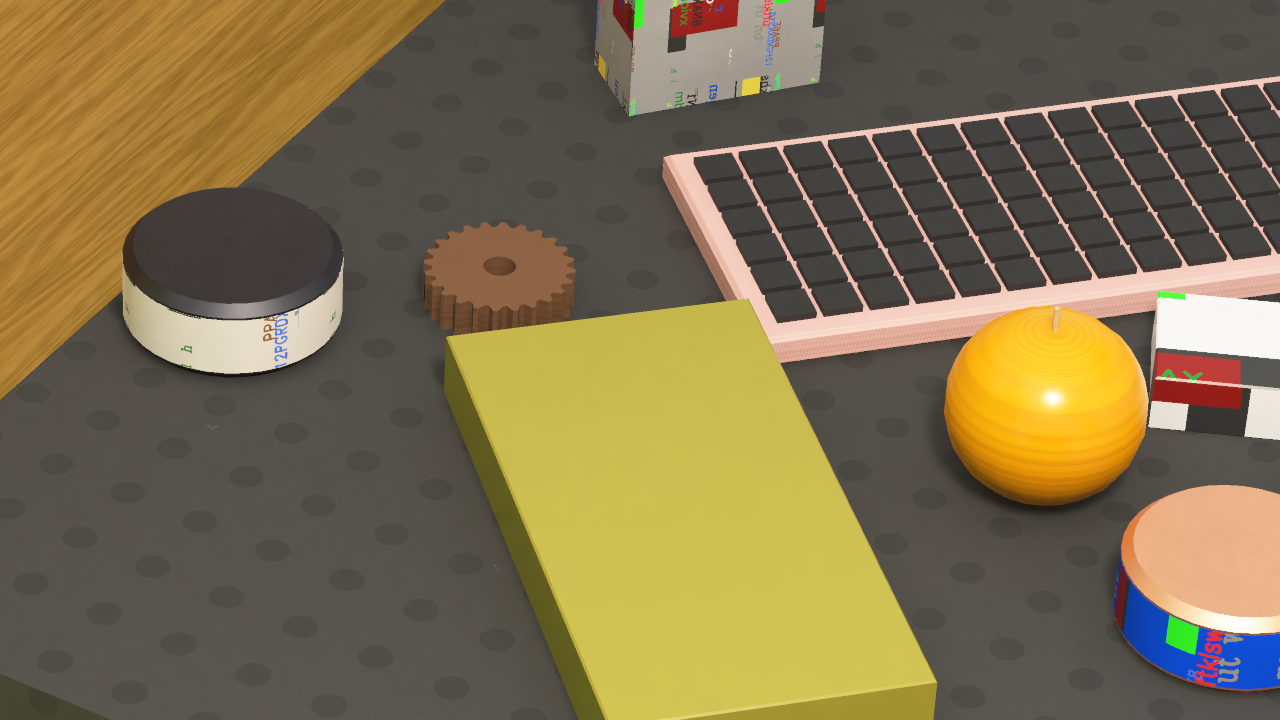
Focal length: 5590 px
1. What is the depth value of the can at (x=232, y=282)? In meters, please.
2.13 m
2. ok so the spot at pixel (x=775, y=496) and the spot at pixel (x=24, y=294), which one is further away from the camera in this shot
the spot at pixel (x=24, y=294)
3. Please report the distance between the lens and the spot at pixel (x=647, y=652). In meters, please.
1.98 m
